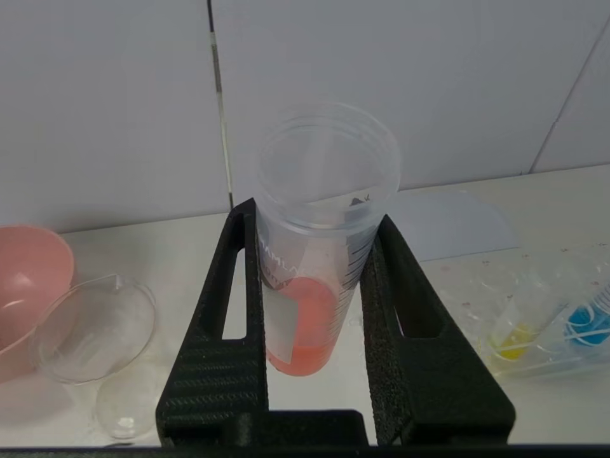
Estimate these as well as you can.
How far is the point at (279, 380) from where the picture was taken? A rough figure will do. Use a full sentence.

Looking through the camera, the point at (279, 380) is about 14 in away.

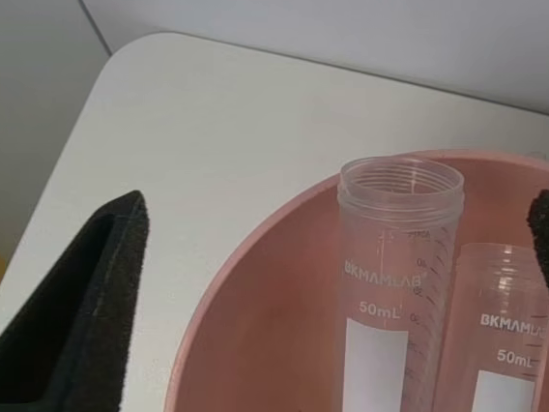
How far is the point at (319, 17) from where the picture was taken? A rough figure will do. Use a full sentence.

Looking through the camera, the point at (319, 17) is about 10 in away.

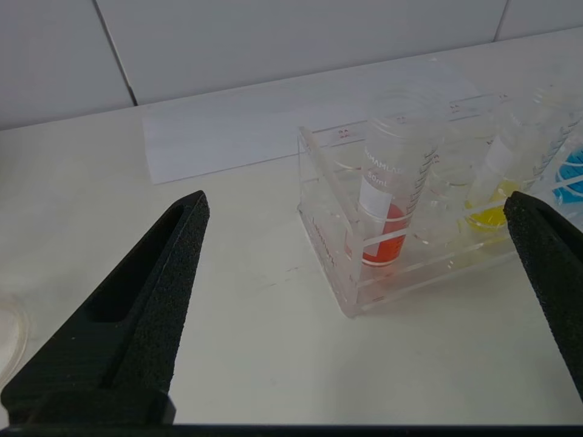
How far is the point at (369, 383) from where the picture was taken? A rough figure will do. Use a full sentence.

Looking through the camera, the point at (369, 383) is about 8 in away.

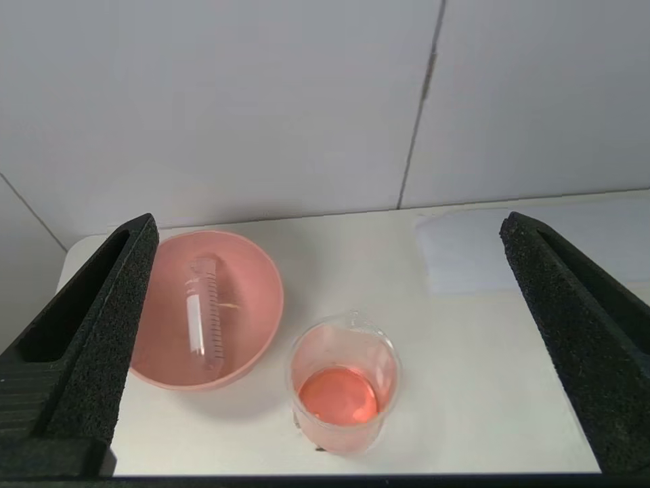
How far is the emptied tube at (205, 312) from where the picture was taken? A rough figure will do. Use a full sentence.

Looking through the camera, the emptied tube at (205, 312) is about 16 in away.

